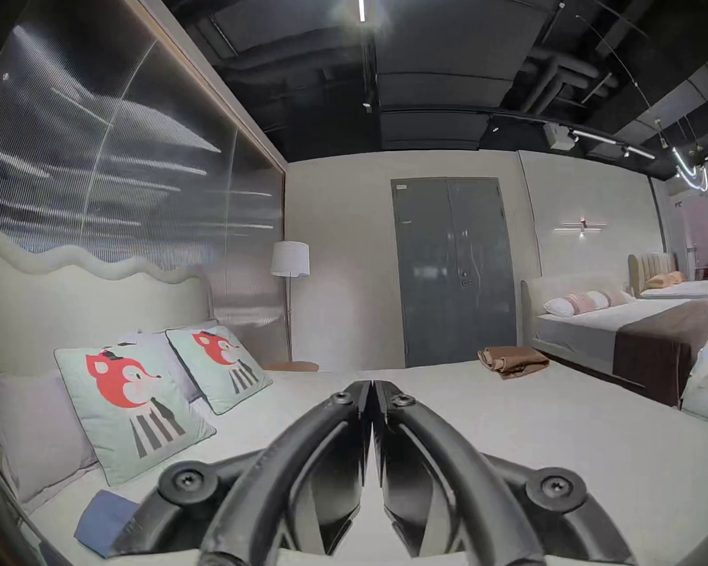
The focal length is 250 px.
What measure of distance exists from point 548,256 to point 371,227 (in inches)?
94.05

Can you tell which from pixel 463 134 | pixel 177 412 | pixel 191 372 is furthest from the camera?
pixel 463 134

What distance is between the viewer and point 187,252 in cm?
140.9

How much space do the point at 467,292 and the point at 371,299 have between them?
3.804 ft

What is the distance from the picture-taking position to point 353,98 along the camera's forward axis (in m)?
2.980

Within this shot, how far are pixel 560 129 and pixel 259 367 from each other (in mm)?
4736

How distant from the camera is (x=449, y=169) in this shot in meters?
2.886

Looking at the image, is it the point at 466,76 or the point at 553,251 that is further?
the point at 553,251

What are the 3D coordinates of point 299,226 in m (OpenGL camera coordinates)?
(-0.695, 0.706, -3.087)

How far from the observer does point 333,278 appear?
2.982m

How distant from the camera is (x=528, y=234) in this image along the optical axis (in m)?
2.715

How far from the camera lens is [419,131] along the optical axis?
8.494 feet

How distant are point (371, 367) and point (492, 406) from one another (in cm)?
227.2

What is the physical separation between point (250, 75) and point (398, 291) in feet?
10.881

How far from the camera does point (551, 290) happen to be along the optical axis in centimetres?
243.5

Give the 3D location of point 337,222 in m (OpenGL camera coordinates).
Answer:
(-0.204, 0.738, -3.027)

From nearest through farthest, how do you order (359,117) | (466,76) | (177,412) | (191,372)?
(177,412) < (191,372) < (466,76) < (359,117)

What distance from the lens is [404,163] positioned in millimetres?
2961

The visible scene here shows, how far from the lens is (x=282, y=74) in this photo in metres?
2.387

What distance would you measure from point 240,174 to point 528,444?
8.686 feet

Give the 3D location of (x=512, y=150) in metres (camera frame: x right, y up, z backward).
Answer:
(2.237, 1.925, -2.803)

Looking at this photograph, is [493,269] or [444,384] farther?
[493,269]
